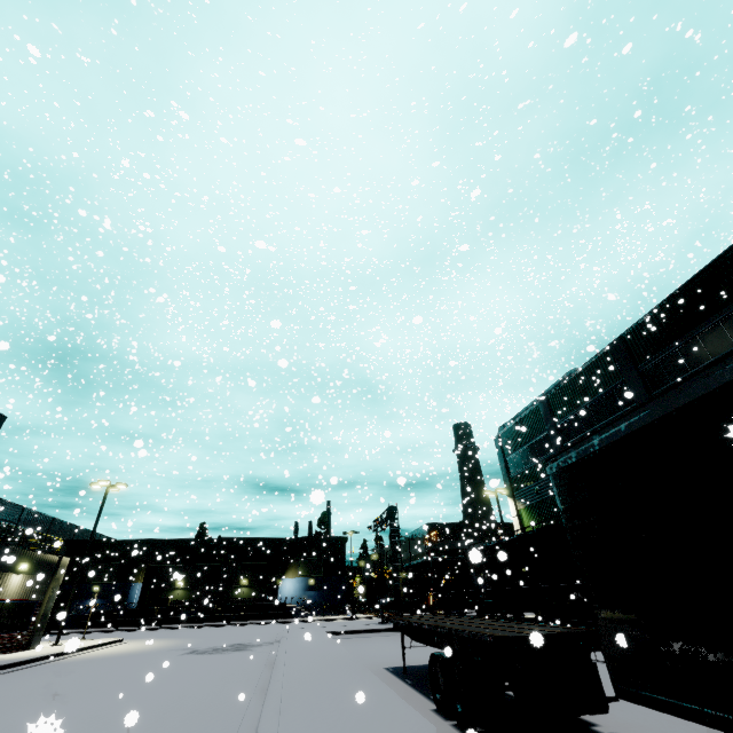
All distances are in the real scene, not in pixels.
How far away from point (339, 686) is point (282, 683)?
1676 millimetres

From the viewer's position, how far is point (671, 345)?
64.2ft

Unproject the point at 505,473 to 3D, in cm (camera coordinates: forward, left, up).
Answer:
(3416, -1297, -998)

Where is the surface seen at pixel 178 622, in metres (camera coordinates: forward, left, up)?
(43.12, 22.17, -30.12)

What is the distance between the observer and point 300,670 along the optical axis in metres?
11.3

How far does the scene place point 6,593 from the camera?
1983 cm

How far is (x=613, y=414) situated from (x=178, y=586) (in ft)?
174

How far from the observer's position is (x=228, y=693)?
10109 mm

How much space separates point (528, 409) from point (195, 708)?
2907cm

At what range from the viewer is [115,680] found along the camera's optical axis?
12.6 m

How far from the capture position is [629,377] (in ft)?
71.5

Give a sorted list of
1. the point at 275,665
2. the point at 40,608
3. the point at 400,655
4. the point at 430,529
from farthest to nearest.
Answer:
the point at 430,529 → the point at 40,608 → the point at 400,655 → the point at 275,665

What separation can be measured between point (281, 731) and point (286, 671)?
20.6 ft

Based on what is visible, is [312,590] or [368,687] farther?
[312,590]

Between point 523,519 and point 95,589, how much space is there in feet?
192

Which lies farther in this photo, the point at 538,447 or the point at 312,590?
the point at 312,590

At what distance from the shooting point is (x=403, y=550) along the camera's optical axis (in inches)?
2581

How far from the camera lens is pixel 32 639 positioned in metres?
21.8

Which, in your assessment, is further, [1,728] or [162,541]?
[162,541]

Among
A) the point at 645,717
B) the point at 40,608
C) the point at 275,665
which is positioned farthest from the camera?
the point at 40,608

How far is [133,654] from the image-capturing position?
1958 centimetres

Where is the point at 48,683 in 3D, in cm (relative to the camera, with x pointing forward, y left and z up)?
(1267, 1099, -1095)

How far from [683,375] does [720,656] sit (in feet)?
67.9
